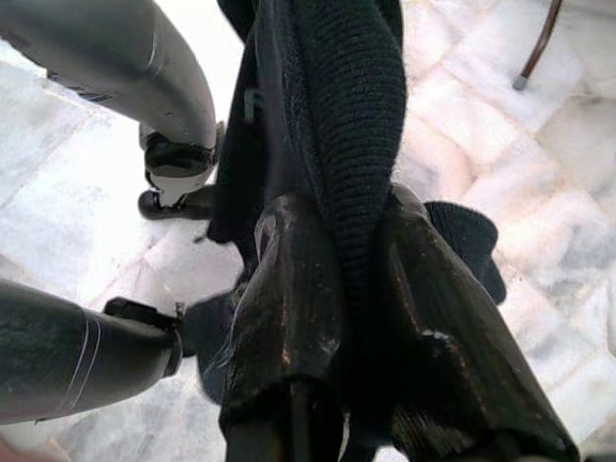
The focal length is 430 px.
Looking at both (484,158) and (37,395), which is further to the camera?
(484,158)

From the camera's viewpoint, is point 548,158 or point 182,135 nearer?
point 182,135

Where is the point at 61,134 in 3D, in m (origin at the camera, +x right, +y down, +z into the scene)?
(-0.504, -0.198, 0.860)

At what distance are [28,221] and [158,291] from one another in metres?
0.29

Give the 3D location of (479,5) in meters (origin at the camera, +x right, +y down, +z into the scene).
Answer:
(0.421, -0.553, 1.057)

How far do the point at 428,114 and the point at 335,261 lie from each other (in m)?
0.99

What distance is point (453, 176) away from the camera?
958 mm

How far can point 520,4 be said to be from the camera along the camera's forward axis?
107.7cm

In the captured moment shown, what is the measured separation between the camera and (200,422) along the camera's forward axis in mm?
786

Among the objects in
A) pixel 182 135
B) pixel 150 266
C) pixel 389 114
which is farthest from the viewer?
pixel 150 266

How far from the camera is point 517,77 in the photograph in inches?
40.68

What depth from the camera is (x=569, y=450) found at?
0.205 ft

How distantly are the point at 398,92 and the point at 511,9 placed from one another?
1229 millimetres

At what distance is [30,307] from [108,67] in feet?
0.58

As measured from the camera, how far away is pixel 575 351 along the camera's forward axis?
92.8 cm

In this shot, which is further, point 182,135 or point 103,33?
point 182,135

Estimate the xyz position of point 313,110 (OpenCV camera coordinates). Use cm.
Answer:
(0.1, -2.1, 7.5)

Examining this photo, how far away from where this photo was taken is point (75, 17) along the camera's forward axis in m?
0.27

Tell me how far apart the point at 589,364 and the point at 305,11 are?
109.2 centimetres

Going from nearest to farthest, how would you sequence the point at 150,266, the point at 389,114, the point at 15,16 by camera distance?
the point at 389,114 < the point at 15,16 < the point at 150,266

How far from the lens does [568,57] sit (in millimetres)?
1067

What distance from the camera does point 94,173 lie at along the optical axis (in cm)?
85.2

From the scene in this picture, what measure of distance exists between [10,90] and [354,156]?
1.05m
